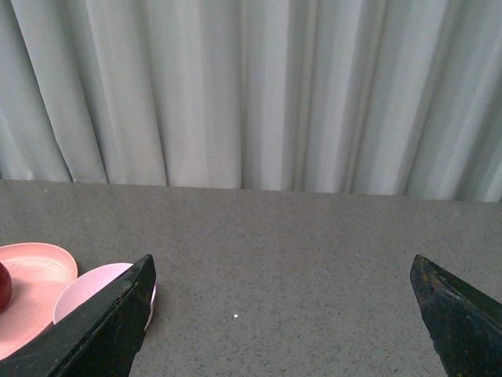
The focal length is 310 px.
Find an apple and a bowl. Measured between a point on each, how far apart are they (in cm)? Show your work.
Apple: pixel (5, 282), depth ≈ 42.5 cm
Bowl: pixel (96, 279), depth ≈ 43.5 cm
Difference across the image ≈ 12.1 cm
Depth difference = 43.5 - 42.5 = 1.0 cm
Straight-line distance = √(difference across the image² + depth difference²) = √(12.1² + 1.0²) = 12.1 cm
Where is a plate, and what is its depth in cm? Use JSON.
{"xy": [42, 269], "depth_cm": 49.2}
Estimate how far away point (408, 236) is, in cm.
57.5
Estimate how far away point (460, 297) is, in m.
0.079
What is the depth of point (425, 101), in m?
0.620
